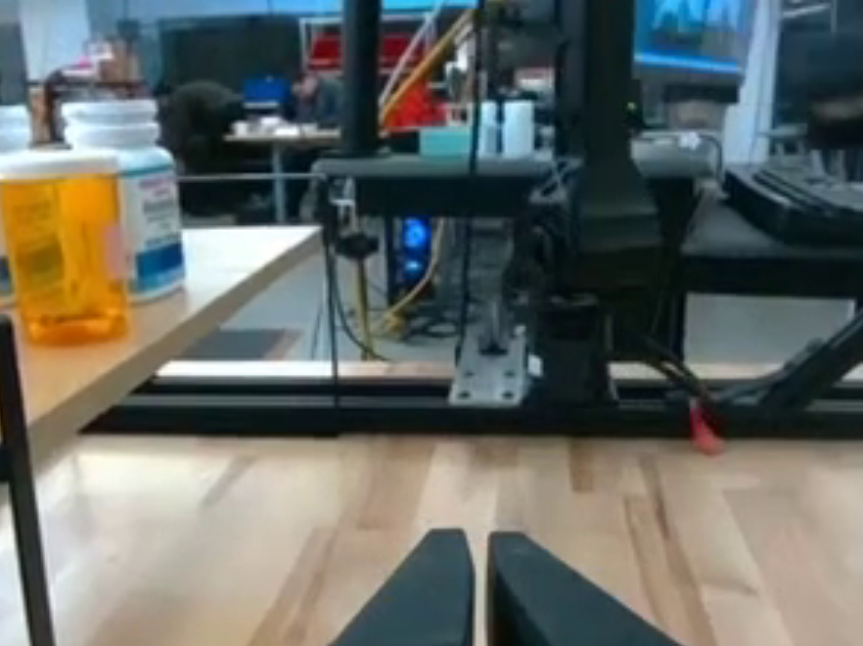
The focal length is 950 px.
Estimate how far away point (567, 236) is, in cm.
59.2
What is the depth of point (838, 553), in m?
0.479
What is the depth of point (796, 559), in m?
0.474
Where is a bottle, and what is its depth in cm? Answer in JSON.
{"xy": [107, 127], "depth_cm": 40.4}
